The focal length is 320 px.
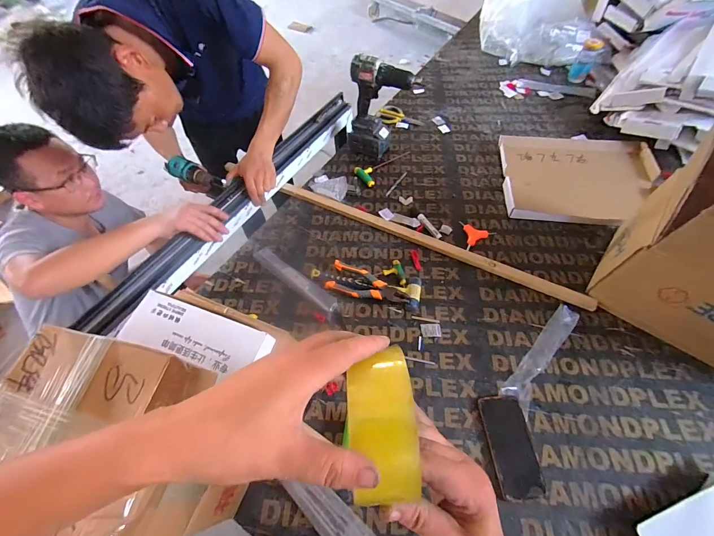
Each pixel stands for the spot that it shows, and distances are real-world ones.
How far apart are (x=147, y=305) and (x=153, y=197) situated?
192.7cm

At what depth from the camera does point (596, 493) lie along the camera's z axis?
1.730 ft

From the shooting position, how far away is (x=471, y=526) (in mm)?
229

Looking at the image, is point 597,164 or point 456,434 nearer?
point 456,434

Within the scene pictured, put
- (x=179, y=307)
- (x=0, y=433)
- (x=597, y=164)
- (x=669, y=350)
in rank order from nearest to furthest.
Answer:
(x=0, y=433), (x=179, y=307), (x=669, y=350), (x=597, y=164)

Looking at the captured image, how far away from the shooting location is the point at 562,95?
3.896 feet

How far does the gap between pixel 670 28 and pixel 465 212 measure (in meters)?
1.076

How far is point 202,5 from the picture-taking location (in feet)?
2.403

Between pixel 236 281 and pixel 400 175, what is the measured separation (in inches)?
22.24

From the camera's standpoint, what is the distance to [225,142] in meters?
1.263

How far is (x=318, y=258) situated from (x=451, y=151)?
582 mm

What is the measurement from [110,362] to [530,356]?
2.159 feet

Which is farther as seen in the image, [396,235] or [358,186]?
[358,186]

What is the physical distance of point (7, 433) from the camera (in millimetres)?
302

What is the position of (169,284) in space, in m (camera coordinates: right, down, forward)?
(-0.425, 0.038, 0.718)

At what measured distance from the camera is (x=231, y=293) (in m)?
0.754

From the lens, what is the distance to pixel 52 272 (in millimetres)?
664

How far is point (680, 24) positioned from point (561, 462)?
150.2 cm

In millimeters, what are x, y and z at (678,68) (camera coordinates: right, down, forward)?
(925, -575, 911)

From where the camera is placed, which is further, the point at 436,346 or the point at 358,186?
the point at 358,186

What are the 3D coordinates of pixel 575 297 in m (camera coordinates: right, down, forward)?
(0.487, 0.065, 0.705)

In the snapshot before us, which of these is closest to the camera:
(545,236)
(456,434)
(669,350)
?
(456,434)

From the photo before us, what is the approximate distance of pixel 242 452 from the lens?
0.178 m
